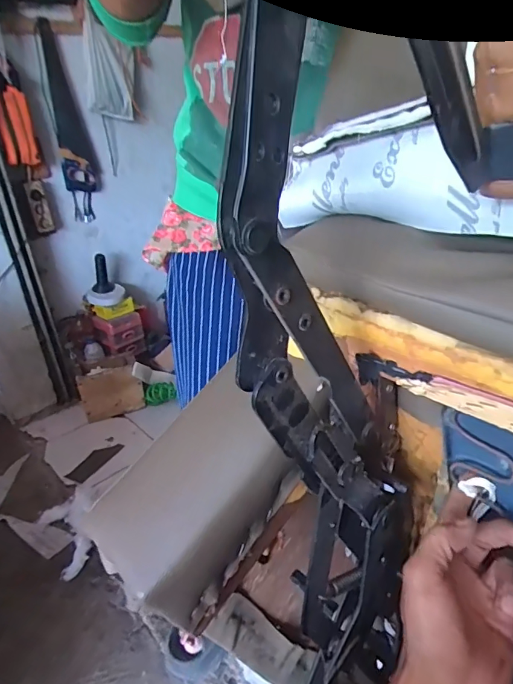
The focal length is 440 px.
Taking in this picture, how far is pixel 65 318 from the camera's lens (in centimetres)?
156.5

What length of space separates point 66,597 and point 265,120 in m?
1.06

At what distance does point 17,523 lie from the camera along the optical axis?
1086 mm

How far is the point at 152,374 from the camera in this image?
5.088 feet

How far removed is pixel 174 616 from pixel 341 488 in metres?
0.16

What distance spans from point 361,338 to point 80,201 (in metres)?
1.51

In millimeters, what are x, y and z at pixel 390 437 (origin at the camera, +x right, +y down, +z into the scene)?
(120, 85, 399)

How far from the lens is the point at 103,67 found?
1.48m

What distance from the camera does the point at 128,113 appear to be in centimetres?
156.6

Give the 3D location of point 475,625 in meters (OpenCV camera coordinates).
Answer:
(0.154, 0.199, 0.312)

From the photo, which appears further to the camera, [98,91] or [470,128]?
[98,91]

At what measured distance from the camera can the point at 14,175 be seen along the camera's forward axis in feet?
4.59

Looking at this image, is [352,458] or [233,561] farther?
[233,561]

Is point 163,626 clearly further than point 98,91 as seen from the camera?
No

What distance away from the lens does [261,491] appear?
367 millimetres

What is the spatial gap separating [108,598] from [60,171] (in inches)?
51.40

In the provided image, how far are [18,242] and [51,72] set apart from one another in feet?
1.82

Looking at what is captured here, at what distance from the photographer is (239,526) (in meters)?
0.36

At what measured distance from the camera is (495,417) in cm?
28.0

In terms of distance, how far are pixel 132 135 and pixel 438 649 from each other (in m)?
1.75

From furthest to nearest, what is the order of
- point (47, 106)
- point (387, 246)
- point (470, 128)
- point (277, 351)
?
point (47, 106), point (387, 246), point (277, 351), point (470, 128)

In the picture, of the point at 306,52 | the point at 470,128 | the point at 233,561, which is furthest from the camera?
the point at 306,52

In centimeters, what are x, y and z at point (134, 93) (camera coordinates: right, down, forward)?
(-43.2, -88.3, 157.6)
